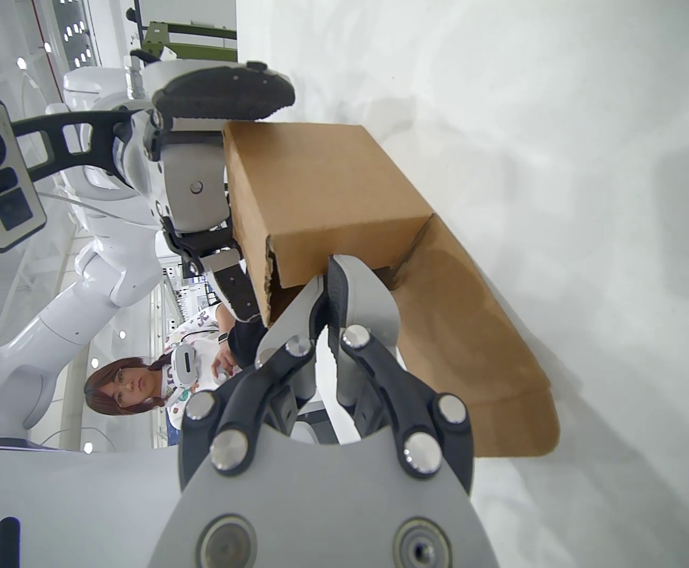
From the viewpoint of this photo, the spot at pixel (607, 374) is 7.2cm away.
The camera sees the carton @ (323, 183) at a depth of 11.7cm.
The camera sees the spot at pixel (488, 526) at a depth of 12.8cm.
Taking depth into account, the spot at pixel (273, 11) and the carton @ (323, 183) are 26.0cm apart.
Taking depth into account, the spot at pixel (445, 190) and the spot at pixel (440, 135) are 2.4cm apart.
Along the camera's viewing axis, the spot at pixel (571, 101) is 6.7cm out.
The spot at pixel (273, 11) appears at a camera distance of 24.1cm.
